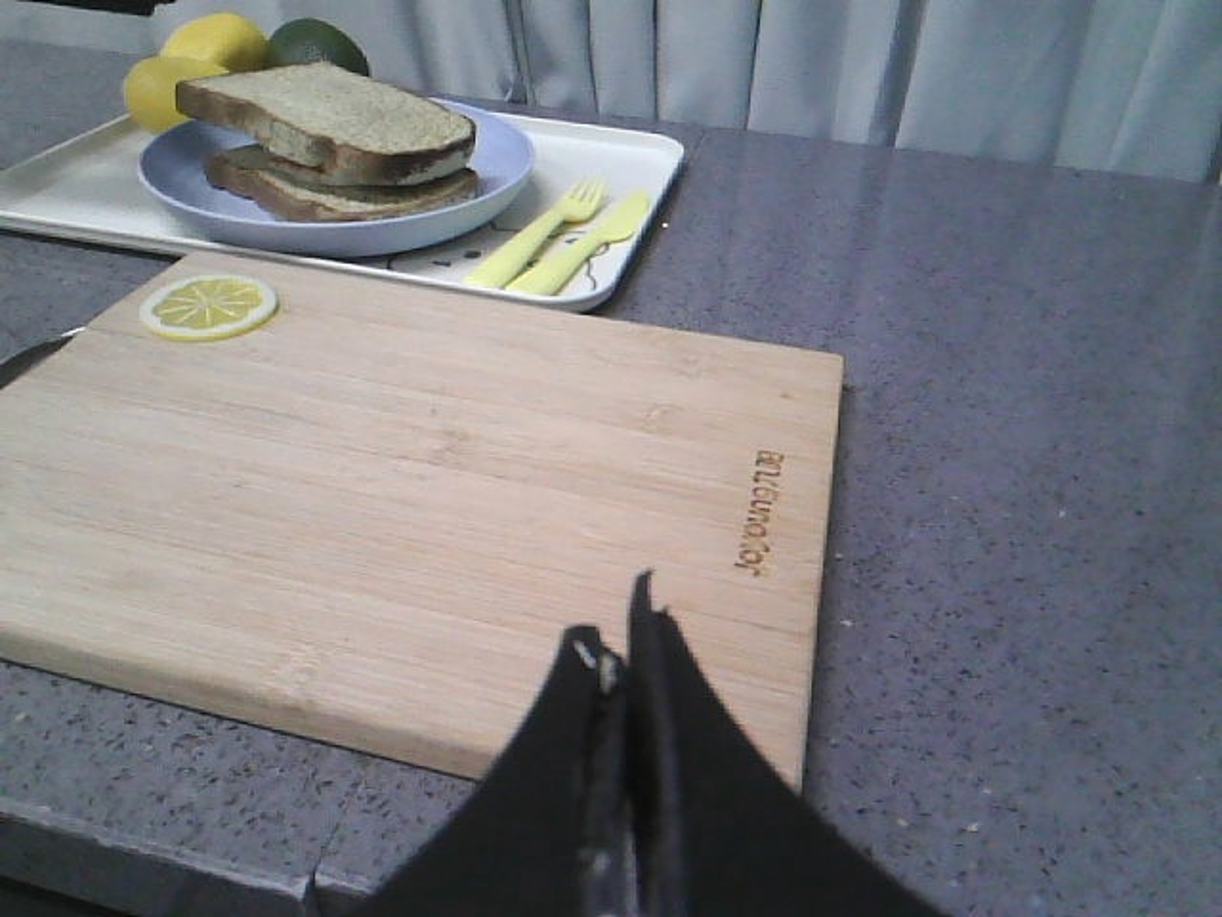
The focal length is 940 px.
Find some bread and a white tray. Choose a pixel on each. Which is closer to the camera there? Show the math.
Bread: at (337, 123), depth ≈ 51.9 cm
White tray: at (79, 191), depth ≈ 57.9 cm
Depths: 51.9 < 57.9
Closer to the camera: bread
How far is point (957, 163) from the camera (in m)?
0.698
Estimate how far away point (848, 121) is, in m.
0.730
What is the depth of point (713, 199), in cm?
62.3
